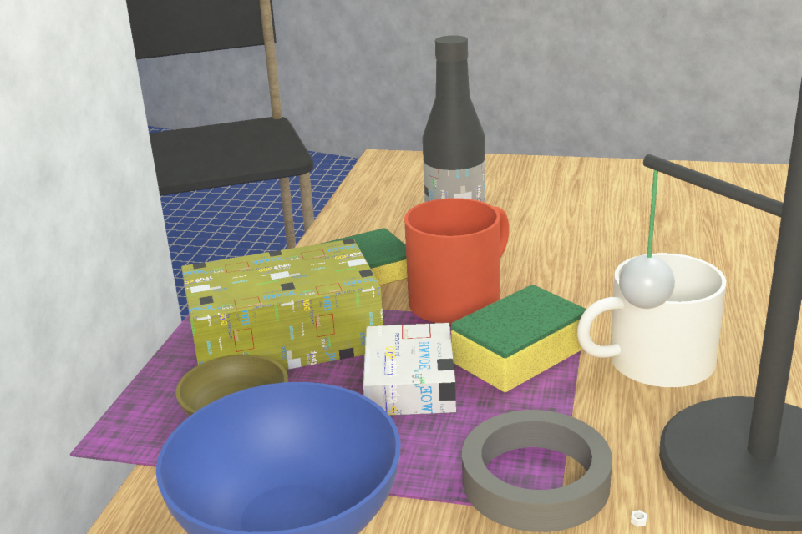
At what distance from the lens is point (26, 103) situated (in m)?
1.09

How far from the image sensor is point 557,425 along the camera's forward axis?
0.70m

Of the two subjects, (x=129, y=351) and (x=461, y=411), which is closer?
(x=461, y=411)

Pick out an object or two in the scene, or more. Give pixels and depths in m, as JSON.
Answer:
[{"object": "sponge", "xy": [516, 337], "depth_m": 0.776}]

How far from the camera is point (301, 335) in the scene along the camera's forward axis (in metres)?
0.81

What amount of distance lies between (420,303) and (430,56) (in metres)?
2.63

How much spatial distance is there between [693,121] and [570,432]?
2548 millimetres

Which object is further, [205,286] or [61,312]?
[61,312]

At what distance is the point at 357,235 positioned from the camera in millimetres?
994

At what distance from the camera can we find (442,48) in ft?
2.87

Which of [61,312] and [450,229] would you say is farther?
[61,312]

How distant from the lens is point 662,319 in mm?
750

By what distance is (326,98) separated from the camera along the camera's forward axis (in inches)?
145.29

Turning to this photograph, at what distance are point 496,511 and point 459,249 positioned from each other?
0.27 metres

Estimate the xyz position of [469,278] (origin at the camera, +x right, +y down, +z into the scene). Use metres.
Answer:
(0.060, 0.010, 0.856)

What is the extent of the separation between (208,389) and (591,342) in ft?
1.03

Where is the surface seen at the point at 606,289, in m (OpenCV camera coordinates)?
(0.198, 0.021, 0.926)

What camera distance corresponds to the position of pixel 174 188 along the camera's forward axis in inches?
92.58
